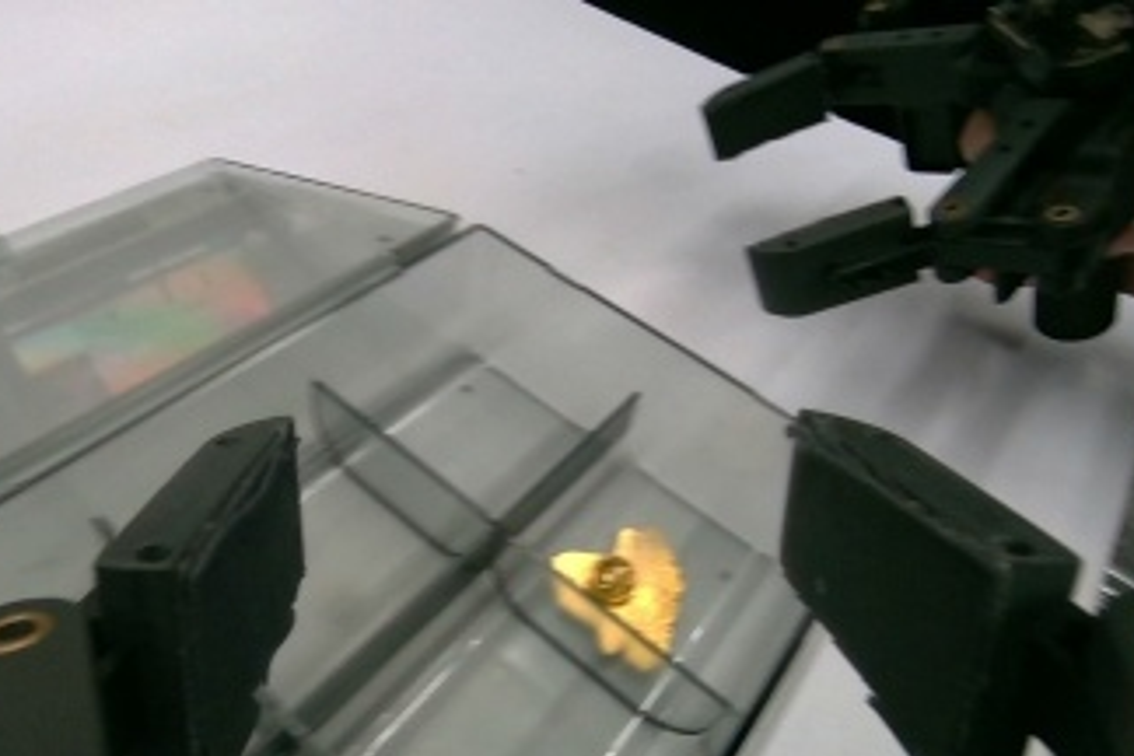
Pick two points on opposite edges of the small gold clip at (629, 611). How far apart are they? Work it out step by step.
Physical size ≈ 2.9 cm
Opposite edges: (607, 554), (650, 665)
Size in pixels = √((650 - 607)² + (665 - 554)²) = 119 px
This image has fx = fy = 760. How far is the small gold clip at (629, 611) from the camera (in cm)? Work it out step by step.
Distance from the camera = focal length × physical size / size in pixels = 760 × 2.9 / 119 = 18.5 cm
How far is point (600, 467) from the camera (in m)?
0.211
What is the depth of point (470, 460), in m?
0.210
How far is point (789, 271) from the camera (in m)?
0.196
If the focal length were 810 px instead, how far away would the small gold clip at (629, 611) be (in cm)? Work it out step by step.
Distance from the camera = focal length × physical size / size in pixels = 810 × 2.9 / 119 = 19.7 cm
